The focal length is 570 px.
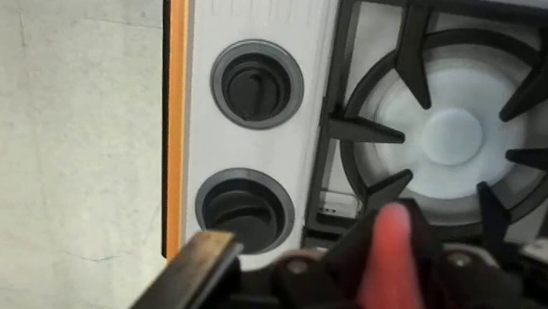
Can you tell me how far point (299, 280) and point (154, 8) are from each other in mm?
838

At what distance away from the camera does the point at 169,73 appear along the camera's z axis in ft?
1.009

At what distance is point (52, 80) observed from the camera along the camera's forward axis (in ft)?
3.190

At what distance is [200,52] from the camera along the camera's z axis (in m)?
0.293

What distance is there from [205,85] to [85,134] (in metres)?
0.768

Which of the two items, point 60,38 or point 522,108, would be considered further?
point 60,38

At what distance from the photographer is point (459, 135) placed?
288 millimetres

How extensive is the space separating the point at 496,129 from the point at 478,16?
0.195 ft

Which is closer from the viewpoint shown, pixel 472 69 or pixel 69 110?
pixel 472 69

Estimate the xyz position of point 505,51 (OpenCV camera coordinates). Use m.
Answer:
(0.109, -0.049, 0.266)

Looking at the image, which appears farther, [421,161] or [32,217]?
[32,217]

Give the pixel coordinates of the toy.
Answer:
[394,287]

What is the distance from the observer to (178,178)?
1.082 feet

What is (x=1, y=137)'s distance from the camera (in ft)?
3.401

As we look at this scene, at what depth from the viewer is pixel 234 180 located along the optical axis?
317 mm

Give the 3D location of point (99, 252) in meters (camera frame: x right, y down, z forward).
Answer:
(-0.342, 0.195, 1.125)

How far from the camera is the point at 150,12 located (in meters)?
0.895

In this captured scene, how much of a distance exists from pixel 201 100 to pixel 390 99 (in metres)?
0.099
